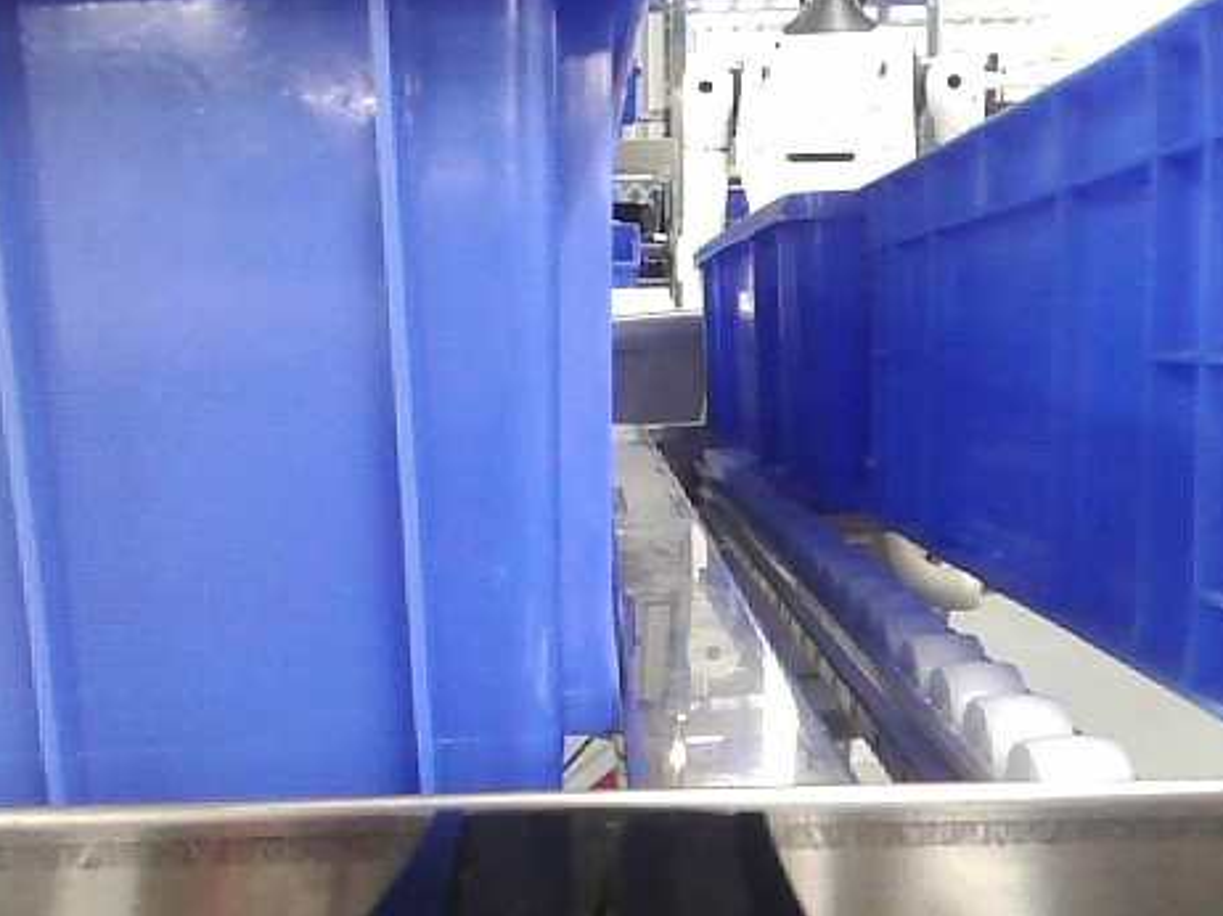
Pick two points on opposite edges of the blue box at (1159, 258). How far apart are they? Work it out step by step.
True size ≈ 16.2 cm
Opposite edges: (1159, 27), (1159, 676)
Apparent size = 676 − 27 = 649 px
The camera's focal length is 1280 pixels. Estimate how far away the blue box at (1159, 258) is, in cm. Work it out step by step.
Distance from the camera = focal length × true size ÷ apparent size = 1280 × 16.2 ÷ 649 = 32.0 cm
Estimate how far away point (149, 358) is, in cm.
22.9
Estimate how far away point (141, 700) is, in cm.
24.3
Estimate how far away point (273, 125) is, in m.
0.220
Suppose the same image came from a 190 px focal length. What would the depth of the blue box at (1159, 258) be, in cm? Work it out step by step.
Distance from the camera = focal length × true size ÷ apparent size = 190 × 16.2 ÷ 649 = 4.7 cm
